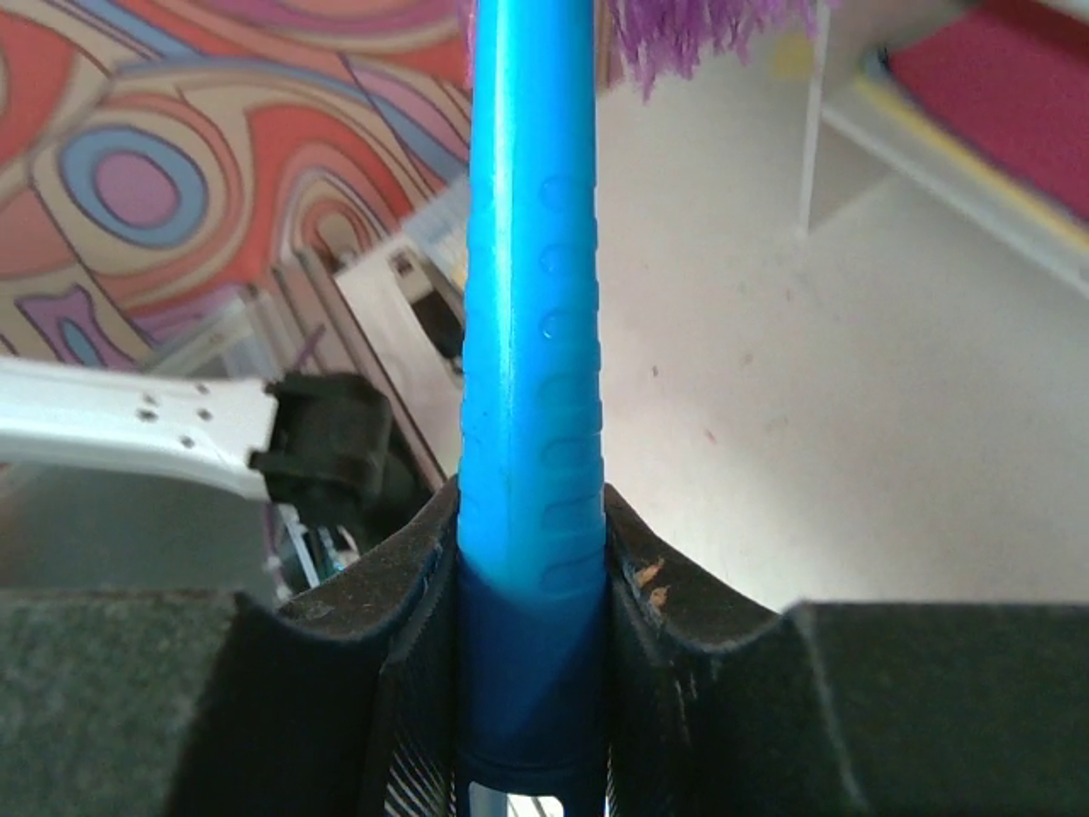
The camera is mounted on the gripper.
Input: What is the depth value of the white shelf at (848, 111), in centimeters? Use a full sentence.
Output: Measured from the camera, the white shelf at (848, 111) is 41.5 cm away.
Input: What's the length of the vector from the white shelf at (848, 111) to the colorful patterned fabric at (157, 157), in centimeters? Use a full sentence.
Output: The distance from the white shelf at (848, 111) to the colorful patterned fabric at (157, 157) is 53.2 cm.
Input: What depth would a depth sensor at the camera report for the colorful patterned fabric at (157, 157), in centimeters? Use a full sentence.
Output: From the viewpoint of this photo, the colorful patterned fabric at (157, 157) is 55.8 cm away.
